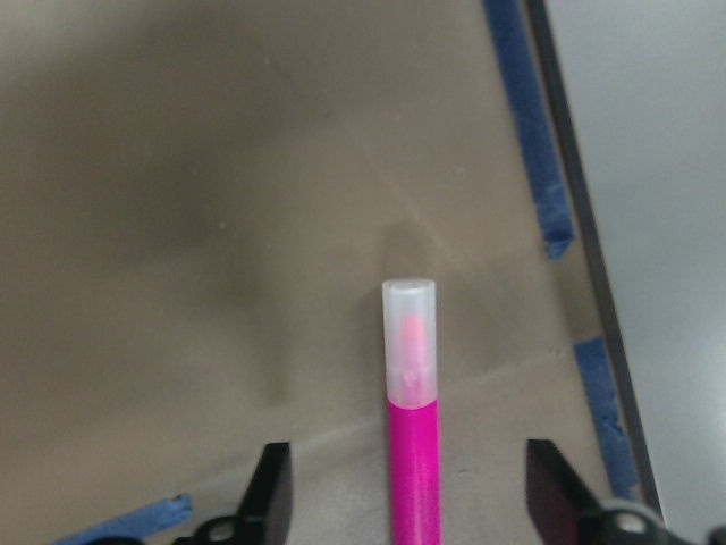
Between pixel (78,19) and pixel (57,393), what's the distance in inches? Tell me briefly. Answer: roughly 4.2 inches
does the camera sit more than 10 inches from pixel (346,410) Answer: no
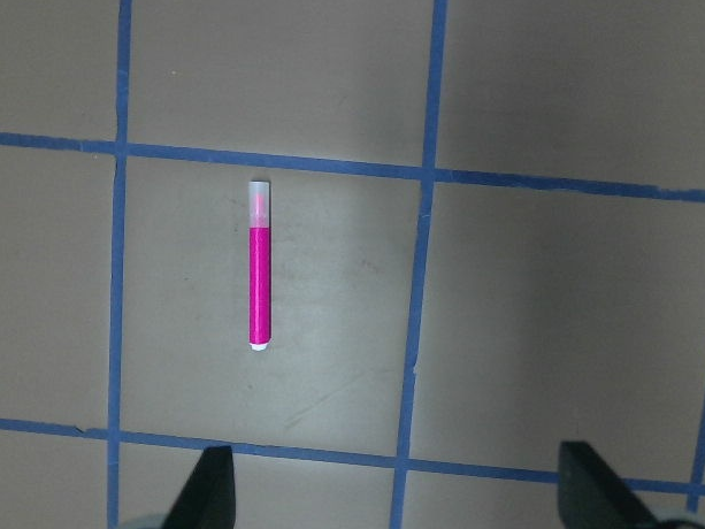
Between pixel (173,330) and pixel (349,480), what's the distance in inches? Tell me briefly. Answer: roughly 7.6 inches
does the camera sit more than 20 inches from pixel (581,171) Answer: no
